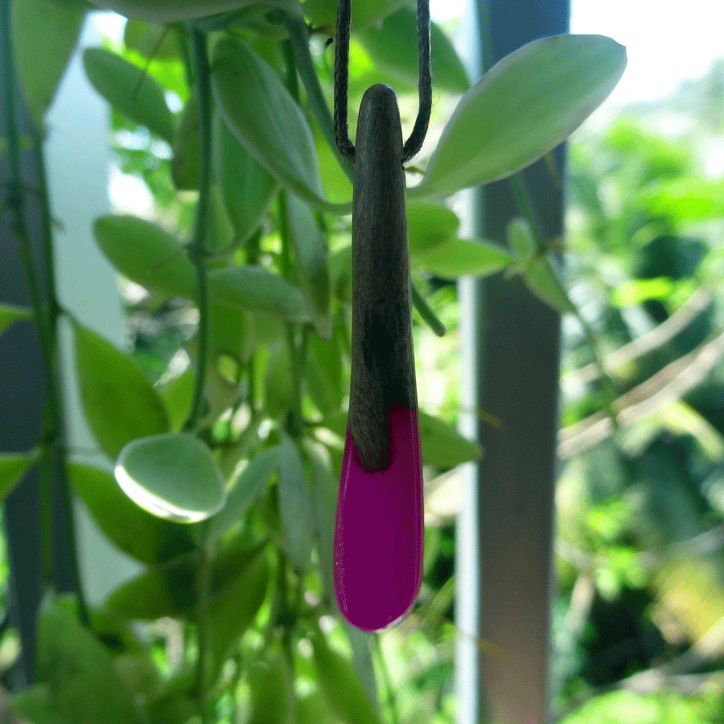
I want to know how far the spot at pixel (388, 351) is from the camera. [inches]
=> 4.0 inches.
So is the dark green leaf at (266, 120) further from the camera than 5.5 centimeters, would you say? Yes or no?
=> Yes.
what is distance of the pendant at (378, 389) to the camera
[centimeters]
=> 10.2 centimeters.
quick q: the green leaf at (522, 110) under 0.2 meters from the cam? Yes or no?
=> Yes.
